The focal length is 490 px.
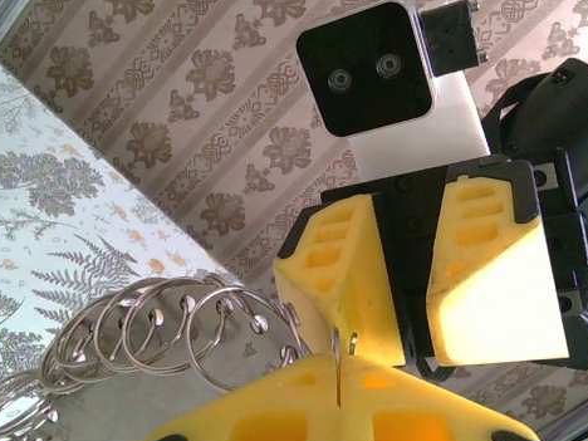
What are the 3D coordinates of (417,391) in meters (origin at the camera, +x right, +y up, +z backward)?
(0.019, -0.026, -0.074)

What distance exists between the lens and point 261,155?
0.68 m

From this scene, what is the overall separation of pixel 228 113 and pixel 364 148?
19.91 inches

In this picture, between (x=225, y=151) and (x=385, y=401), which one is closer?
(x=385, y=401)

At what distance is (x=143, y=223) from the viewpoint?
59.9 centimetres

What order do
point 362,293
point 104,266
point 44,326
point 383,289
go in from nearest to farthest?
point 362,293 < point 383,289 < point 44,326 < point 104,266

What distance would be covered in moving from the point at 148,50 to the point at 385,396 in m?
0.66

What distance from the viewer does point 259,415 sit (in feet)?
0.24

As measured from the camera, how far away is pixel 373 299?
0.14m

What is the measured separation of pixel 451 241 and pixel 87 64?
0.67m

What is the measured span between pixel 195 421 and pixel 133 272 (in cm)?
48.7

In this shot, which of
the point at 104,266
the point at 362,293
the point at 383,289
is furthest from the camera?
the point at 104,266

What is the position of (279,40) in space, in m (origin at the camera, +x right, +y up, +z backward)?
(-0.018, 0.229, -0.617)

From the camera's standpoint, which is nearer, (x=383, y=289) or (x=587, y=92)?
(x=383, y=289)

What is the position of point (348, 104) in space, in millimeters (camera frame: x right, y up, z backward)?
(20, 42, -176)

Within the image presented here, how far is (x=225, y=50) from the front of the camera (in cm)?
63.3

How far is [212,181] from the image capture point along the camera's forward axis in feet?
2.30

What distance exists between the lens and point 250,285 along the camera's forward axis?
0.76 metres

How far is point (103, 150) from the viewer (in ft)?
2.33

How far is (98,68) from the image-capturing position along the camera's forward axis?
66.8 centimetres

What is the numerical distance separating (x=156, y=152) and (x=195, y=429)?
668 mm

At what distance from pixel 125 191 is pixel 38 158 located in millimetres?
105

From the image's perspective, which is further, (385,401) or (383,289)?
(383,289)
